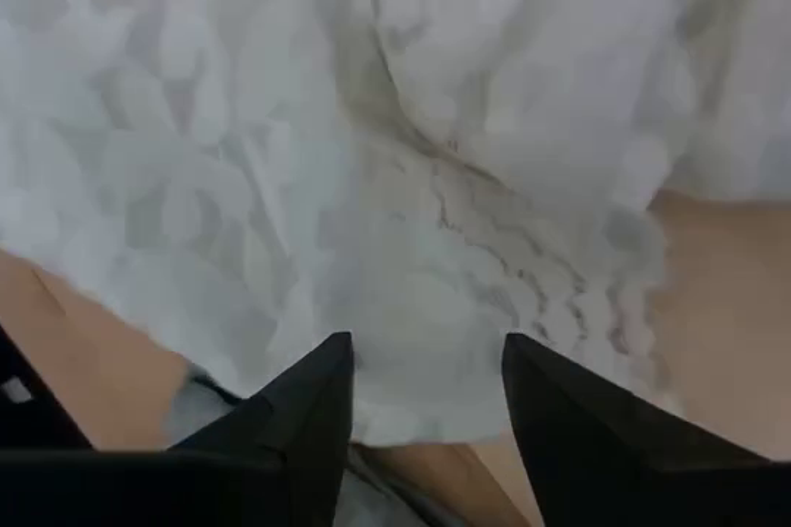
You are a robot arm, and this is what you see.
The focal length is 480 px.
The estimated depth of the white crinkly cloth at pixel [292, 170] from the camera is 6.0 in.
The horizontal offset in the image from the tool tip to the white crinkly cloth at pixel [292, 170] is 1.6 in left.
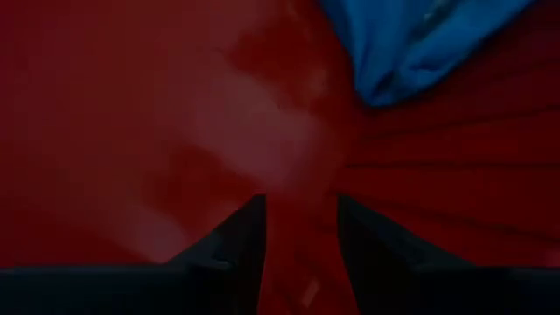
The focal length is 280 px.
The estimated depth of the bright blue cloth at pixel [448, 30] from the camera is 6.8 in.
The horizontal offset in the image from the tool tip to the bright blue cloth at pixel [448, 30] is 3.6 in right.
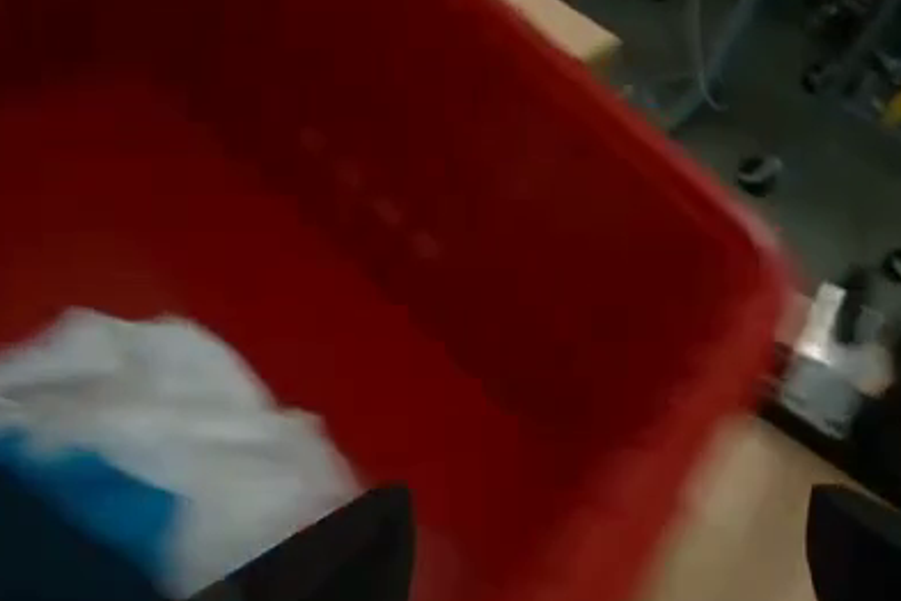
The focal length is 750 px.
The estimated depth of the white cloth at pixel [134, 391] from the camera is 13.0 in.
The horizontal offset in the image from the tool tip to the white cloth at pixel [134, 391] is 7.9 in left.
